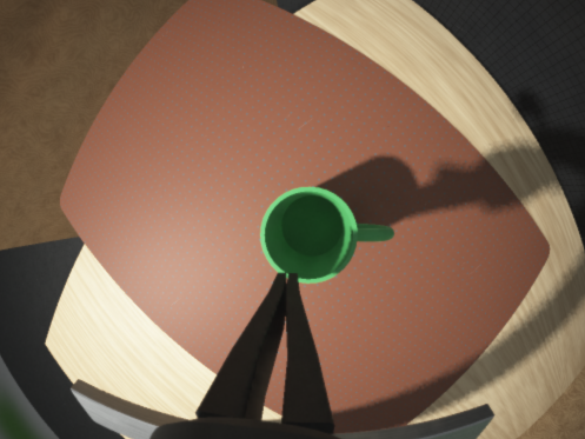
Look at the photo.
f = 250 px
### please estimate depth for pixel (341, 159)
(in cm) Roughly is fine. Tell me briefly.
The z-distance from the camera to pixel (341, 159) is 25 cm.

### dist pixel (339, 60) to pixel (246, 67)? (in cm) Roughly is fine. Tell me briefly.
The segment joining pixel (339, 60) and pixel (246, 67) has a length of 11 cm.

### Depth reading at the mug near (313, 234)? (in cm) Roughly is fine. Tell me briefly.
The mug near (313, 234) has a depth from the camera of 25 cm.

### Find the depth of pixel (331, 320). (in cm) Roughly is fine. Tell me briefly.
Along the camera's viewing axis, pixel (331, 320) is 26 cm out.

